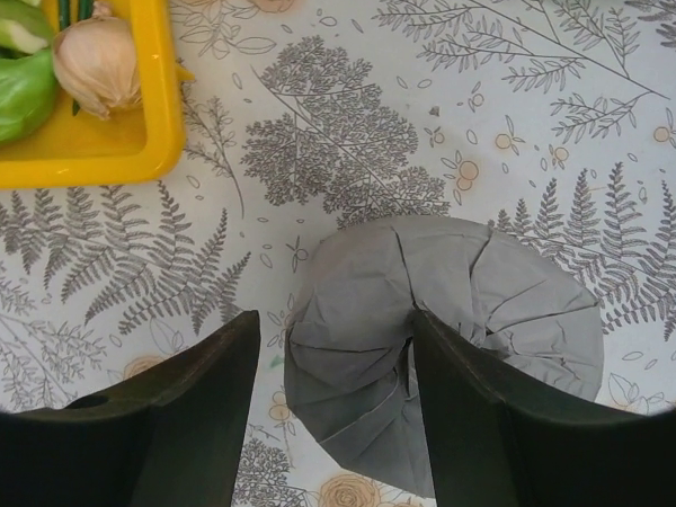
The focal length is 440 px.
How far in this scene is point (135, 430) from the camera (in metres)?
0.060

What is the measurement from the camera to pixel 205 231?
0.832 feet

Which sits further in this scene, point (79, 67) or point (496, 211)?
point (496, 211)

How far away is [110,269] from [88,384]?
7.7cm

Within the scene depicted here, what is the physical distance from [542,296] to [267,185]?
0.513ft

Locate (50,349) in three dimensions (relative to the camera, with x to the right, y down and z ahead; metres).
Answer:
(-0.176, 0.059, 0.267)

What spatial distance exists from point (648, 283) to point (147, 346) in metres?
0.304

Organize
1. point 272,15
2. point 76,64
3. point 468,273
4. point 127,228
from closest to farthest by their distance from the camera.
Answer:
point 468,273 < point 76,64 < point 272,15 < point 127,228

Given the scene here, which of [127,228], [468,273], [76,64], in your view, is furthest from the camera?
[127,228]

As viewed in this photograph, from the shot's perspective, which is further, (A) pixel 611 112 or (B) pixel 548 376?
(A) pixel 611 112

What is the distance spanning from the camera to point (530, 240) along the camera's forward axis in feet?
0.836

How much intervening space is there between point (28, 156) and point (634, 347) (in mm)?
369

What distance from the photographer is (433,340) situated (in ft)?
0.388

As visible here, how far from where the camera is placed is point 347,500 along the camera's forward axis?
0.288m

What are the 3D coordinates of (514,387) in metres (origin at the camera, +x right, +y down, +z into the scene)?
(0.034, 0.025, 0.083)

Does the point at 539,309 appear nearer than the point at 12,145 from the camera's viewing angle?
Yes

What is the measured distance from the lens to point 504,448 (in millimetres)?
67

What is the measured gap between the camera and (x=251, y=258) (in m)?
0.256

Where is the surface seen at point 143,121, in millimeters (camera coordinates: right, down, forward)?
(-103, -70, 236)

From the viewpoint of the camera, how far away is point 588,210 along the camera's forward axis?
252 mm

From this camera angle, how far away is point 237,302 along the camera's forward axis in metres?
0.262

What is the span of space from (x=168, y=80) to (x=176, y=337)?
0.151m

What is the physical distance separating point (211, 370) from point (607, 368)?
26.7cm
